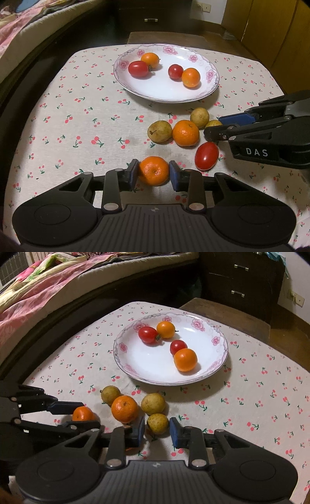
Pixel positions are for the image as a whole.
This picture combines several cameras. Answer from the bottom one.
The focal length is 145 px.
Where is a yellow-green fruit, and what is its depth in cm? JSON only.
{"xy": [157, 423], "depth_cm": 15.1}
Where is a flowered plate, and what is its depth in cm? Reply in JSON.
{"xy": [209, 363], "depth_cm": 21.0}
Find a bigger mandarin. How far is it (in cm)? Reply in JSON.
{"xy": [125, 409], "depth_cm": 16.7}
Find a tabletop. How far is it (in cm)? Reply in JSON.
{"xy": [261, 387], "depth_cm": 18.9}
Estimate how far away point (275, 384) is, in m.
0.187
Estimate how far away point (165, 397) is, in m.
0.201
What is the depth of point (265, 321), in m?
0.704
